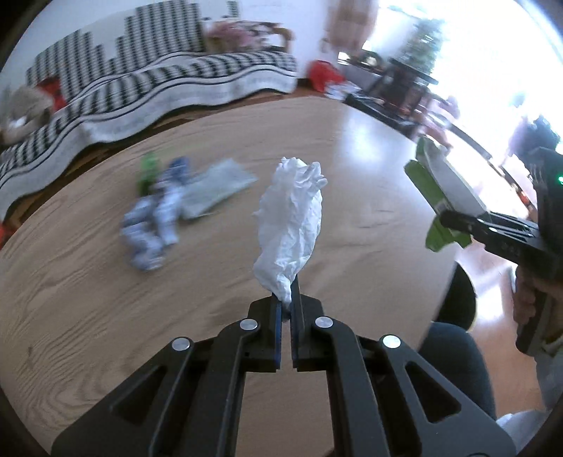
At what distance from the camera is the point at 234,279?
0.696 feet

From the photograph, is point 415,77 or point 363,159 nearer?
point 363,159

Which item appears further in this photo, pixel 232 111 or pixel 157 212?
pixel 232 111

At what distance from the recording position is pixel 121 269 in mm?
197

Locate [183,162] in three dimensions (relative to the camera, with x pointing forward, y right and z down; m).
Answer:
(0.255, -0.129, -0.087)

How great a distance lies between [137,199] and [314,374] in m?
0.310

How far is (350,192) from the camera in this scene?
0.312 meters

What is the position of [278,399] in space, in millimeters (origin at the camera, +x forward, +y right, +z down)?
(146, -3, 149)

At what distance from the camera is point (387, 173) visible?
35.9 centimetres

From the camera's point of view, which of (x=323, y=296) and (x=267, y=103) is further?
(x=267, y=103)

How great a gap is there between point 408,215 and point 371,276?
141mm

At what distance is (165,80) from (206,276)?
0.833 metres

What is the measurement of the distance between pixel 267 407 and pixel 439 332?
0.214 metres

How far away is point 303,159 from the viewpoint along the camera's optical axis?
34.5 cm

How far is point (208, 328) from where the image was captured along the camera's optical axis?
0.179 metres

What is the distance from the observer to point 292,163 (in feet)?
0.423

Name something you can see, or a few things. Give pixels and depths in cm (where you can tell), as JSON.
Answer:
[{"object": "green scrap", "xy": [148, 169], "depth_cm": 25.3}, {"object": "flat grey packet", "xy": [215, 186], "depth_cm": 26.6}, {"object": "round wooden table", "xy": [88, 299]}, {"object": "crumpled white tissue", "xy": [290, 225], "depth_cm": 11.9}]

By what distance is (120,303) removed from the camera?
174 millimetres
